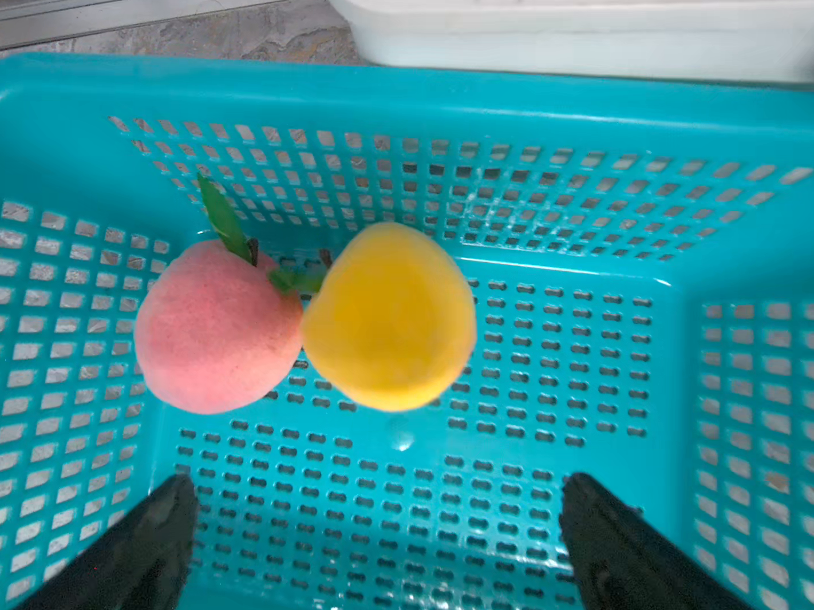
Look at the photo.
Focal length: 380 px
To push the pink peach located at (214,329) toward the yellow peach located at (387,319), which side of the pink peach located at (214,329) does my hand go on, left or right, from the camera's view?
left

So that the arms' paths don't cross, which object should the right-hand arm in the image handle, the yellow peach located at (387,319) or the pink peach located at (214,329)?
the yellow peach

